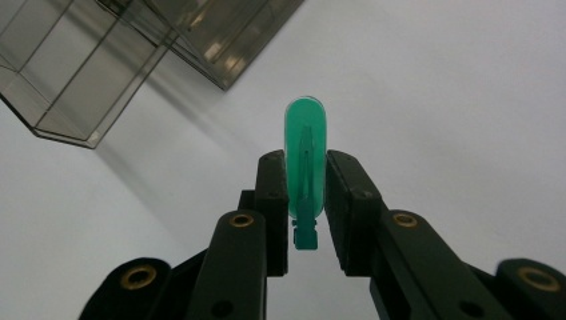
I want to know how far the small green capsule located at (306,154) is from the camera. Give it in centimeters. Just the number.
9.2

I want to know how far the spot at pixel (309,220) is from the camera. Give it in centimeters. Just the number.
9.0

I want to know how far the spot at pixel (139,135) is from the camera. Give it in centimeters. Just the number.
22.9

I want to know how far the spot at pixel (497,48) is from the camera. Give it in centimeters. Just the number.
19.3

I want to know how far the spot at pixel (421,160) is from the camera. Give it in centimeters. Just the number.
18.7

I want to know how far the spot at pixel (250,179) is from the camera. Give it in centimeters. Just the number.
20.5

